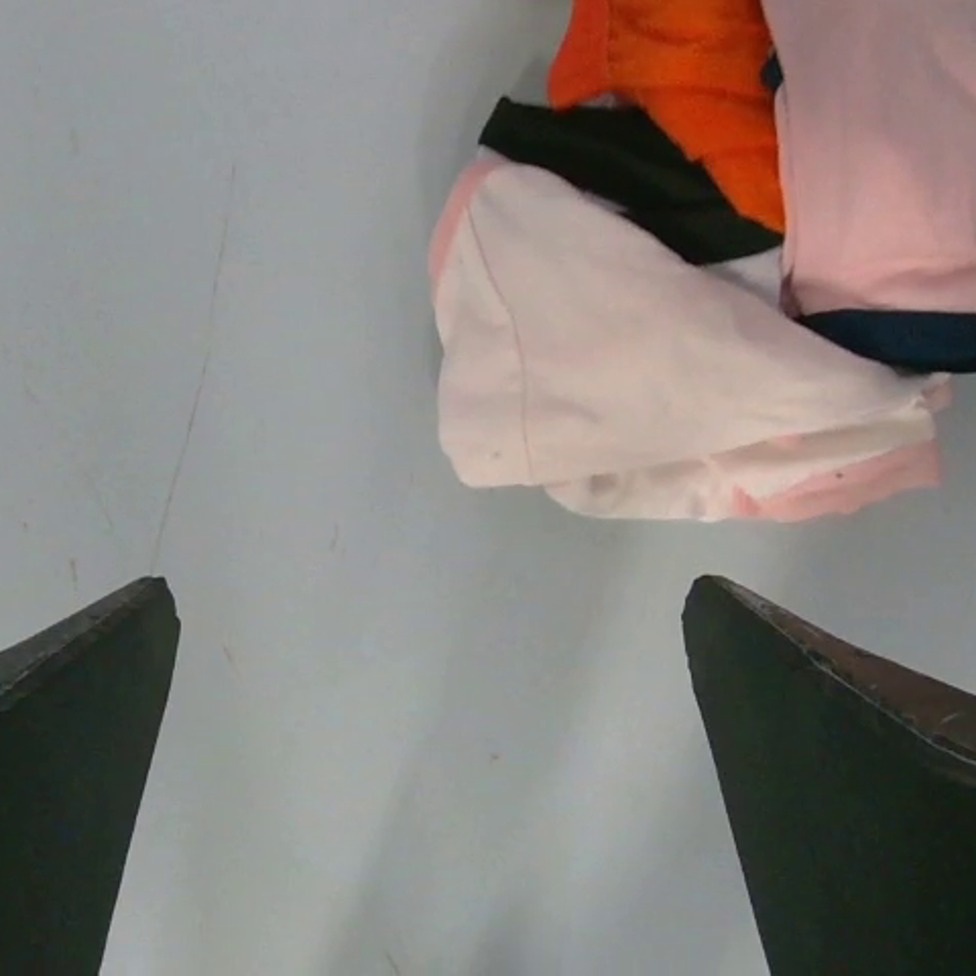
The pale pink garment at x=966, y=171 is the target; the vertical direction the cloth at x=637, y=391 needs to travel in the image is up.
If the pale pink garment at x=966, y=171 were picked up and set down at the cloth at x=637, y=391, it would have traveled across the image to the left.
